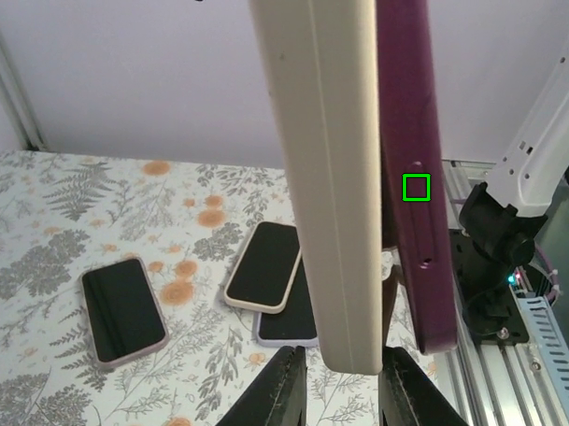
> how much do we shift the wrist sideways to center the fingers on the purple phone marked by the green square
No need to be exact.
Right by 1 cm
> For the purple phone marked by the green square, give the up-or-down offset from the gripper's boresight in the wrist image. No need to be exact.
Up by 5 cm
